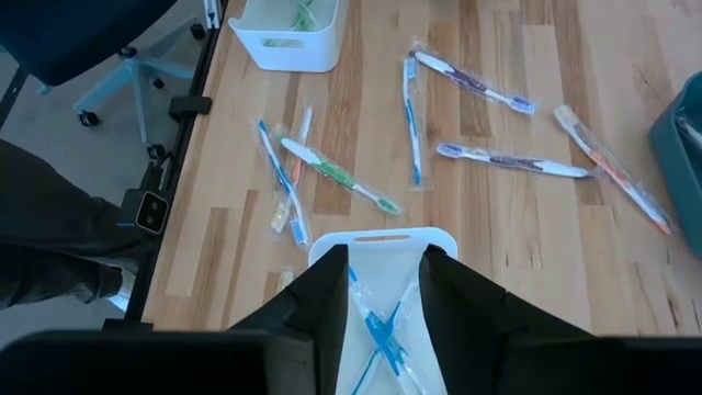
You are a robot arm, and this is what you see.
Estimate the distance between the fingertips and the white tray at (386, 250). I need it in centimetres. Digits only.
27.9
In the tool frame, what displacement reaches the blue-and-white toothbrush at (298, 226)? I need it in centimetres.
left by 7.2; down by 12.0; forward by 28.3
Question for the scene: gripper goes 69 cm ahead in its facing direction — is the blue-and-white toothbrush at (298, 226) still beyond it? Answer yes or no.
no
